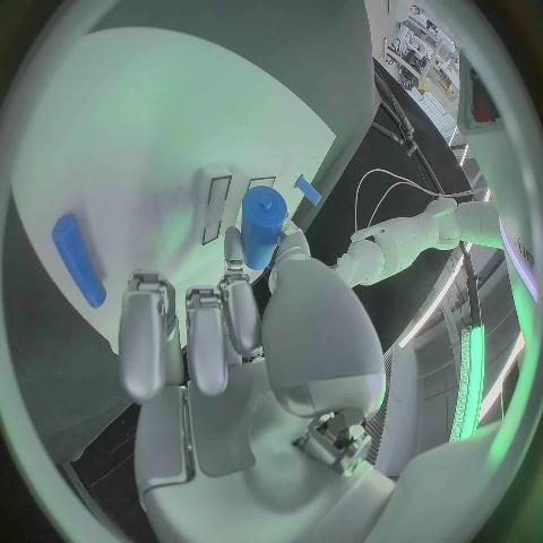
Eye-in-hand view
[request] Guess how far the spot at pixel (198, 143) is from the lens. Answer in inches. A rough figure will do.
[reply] Approx. 3 in.
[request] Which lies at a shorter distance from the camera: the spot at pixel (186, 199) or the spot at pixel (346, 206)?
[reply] The spot at pixel (186, 199).
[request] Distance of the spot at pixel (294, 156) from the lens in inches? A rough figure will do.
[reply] Approx. 7 in.
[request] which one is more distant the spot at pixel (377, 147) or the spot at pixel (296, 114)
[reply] The spot at pixel (377, 147).
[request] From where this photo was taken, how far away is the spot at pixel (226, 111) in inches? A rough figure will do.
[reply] Approx. 3 in.
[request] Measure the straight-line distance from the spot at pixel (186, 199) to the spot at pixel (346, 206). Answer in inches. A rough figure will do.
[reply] Approx. 28 in.
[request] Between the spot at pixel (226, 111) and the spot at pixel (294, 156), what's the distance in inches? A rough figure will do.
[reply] Approx. 5 in.
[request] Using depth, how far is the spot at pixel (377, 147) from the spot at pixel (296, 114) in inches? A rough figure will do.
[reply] Approx. 25 in.
